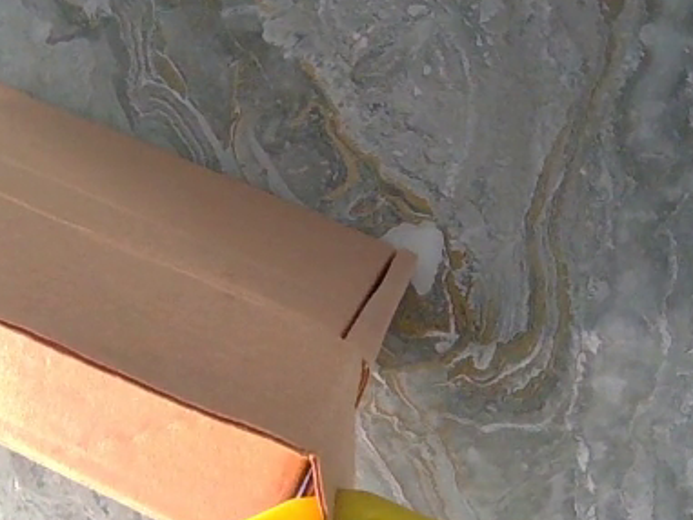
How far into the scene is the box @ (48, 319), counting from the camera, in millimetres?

~101 millimetres

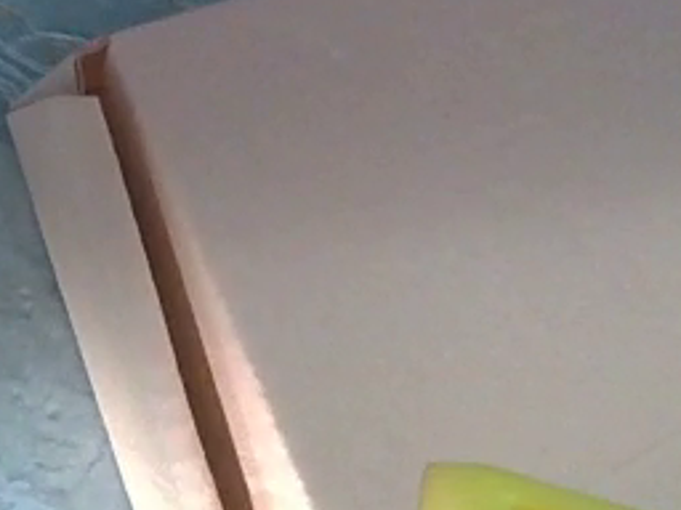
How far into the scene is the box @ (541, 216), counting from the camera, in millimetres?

~151 millimetres

